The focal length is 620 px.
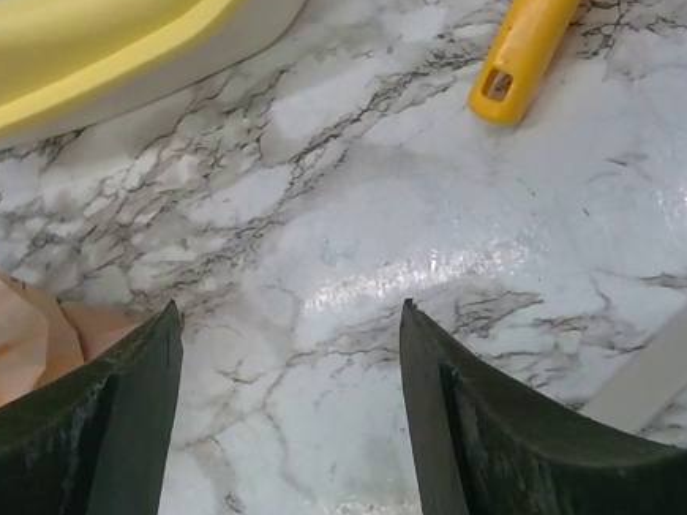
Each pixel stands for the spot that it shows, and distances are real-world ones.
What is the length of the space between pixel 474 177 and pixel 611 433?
215 mm

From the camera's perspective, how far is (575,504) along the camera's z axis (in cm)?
5.5

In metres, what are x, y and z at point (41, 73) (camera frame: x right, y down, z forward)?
(-0.150, -0.091, 0.297)

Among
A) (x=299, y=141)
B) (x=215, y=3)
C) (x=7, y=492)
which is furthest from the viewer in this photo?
(x=299, y=141)

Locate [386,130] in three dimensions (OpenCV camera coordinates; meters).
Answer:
(0.021, -0.063, 0.310)

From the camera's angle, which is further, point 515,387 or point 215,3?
point 215,3

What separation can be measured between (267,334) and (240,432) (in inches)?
2.30

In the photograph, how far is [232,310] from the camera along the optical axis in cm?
35.2

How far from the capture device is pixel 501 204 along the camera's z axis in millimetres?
281

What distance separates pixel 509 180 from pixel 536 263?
38mm

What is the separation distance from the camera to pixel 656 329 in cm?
25.0

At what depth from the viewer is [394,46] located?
30.9 cm

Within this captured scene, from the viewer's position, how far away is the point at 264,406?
1.114ft

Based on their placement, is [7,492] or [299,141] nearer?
[7,492]

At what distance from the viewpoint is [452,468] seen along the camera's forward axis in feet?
0.320

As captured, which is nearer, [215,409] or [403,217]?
[403,217]

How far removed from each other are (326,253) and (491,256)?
3.41 inches

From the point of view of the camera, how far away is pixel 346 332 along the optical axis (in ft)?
1.040

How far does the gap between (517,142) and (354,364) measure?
13.2 cm

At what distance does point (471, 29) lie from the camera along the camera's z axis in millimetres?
290

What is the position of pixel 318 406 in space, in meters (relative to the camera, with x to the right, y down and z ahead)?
(-0.013, 0.077, 0.323)

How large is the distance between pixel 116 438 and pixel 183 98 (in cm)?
31.3

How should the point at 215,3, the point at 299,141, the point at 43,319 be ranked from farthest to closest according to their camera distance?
the point at 299,141
the point at 43,319
the point at 215,3
